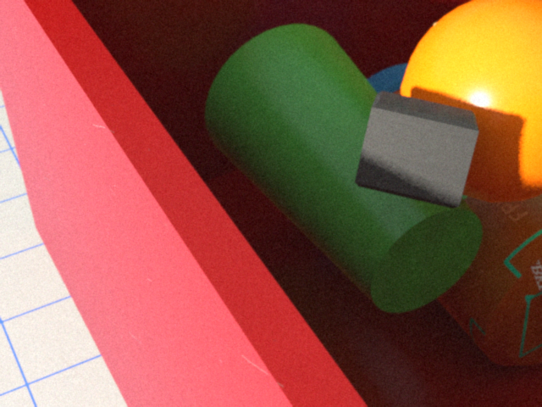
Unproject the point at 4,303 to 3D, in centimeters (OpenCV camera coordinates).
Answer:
(-11.8, 4.4, 42.8)

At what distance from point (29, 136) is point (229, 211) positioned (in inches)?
4.63

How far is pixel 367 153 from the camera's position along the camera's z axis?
0.281m

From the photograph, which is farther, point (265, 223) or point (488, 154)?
point (265, 223)

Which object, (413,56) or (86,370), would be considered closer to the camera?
(413,56)

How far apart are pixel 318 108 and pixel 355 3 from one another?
11.6cm

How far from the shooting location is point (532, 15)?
30.4cm

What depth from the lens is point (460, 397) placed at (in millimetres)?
386

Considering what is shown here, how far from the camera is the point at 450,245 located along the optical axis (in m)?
0.340

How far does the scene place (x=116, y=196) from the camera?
10.49 inches

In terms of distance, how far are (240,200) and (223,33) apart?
0.085 metres

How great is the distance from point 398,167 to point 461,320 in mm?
120

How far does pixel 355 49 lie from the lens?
0.474m

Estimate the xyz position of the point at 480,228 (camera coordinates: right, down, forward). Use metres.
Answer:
(0.074, 0.009, 0.343)

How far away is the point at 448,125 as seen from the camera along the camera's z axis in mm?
275

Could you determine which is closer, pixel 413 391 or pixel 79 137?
pixel 79 137

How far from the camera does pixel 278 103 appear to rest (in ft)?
1.203
